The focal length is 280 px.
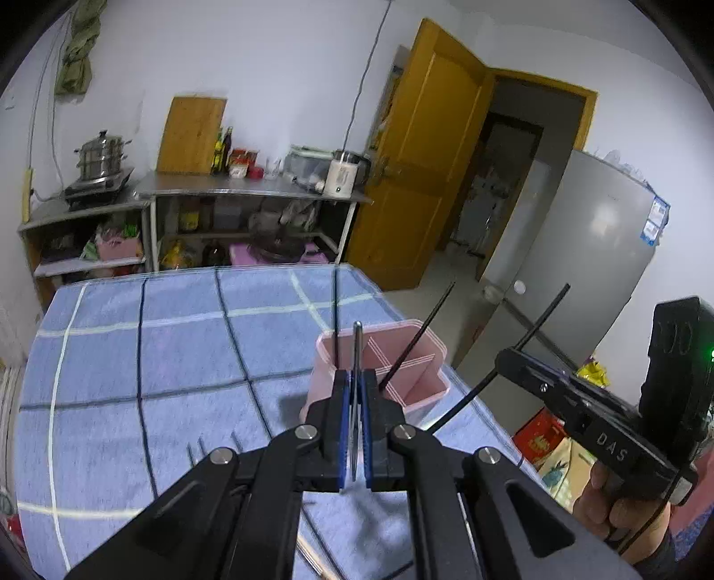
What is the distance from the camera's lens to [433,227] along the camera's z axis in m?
1.96

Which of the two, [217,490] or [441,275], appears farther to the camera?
[441,275]

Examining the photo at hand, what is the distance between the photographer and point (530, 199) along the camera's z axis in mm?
2273

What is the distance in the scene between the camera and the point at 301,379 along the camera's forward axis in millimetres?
394

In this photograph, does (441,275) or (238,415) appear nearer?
(238,415)

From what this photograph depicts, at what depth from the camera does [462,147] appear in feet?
5.24

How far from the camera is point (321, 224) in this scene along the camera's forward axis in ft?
5.64

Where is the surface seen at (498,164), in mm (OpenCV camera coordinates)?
(1911, -1875, 2904)

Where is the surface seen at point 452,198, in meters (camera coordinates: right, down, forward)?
(0.753, -0.817, 1.874)

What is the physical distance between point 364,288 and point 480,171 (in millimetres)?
3427

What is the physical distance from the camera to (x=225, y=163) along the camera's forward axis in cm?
123.7

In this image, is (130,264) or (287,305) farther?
(130,264)

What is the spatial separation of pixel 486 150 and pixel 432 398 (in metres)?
3.72

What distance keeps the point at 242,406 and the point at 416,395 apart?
0.765 ft

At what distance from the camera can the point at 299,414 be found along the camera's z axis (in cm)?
34.5

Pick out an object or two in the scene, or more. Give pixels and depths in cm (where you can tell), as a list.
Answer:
- blue checked tablecloth (134, 357): 31.4 cm
- yellow door (423, 178): 161.2 cm
- grey fridge (593, 267)
- pink divided utensil holder (414, 379): 34.2 cm
- thin metal chopstick (356, 348)

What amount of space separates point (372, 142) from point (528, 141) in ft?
6.91

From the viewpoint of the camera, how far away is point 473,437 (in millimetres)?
376
